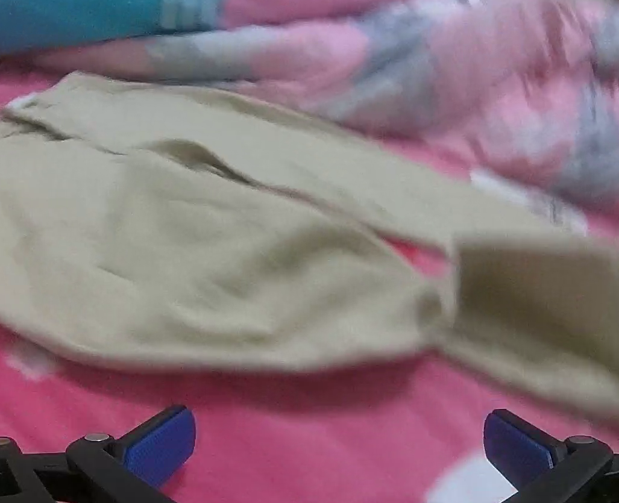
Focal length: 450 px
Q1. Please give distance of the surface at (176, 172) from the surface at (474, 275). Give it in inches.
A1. 7.9

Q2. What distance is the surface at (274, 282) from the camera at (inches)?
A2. 8.8

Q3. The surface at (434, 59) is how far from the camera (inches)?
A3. 21.2

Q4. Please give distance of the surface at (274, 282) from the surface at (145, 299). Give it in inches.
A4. 2.5

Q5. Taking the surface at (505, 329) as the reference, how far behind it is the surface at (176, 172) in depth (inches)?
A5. 2.8

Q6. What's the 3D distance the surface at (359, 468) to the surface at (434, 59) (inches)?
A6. 20.7

